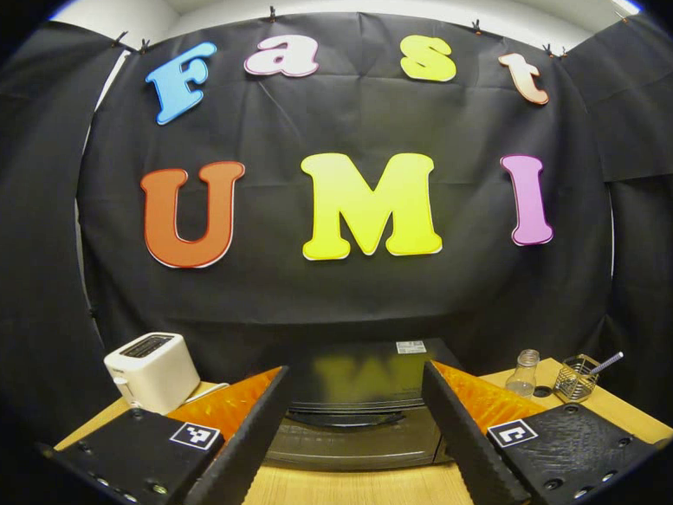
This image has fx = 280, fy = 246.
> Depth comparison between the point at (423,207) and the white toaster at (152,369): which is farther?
The point at (423,207).
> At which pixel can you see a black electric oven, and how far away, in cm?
(353,418), 24.0 cm
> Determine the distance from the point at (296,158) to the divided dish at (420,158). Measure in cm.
Not in frame.
